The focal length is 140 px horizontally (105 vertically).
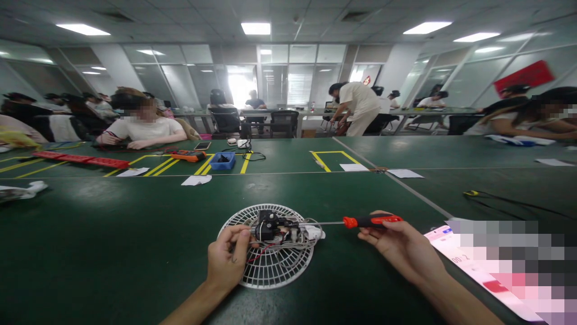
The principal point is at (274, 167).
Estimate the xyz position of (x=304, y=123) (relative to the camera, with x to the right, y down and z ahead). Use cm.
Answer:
(113.4, -222.5, 540.7)

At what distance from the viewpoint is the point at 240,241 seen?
0.822 feet

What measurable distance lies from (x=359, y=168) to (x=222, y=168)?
62.6cm

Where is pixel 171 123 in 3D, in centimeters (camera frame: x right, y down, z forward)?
(-85.0, -48.6, 117.0)

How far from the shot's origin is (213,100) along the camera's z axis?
85.72 inches

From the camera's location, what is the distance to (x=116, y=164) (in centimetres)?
64.2

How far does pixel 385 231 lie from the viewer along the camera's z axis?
0.279m

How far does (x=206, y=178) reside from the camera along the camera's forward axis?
0.580 metres

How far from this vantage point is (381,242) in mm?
274

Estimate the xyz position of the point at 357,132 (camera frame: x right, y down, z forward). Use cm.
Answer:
(118.8, -67.9, 205.8)

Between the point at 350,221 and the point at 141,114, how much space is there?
140.1 cm

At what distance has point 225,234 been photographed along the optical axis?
0.252m

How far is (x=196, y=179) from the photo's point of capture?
572mm

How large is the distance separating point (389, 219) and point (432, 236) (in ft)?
0.609

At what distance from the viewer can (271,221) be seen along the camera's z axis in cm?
25.7
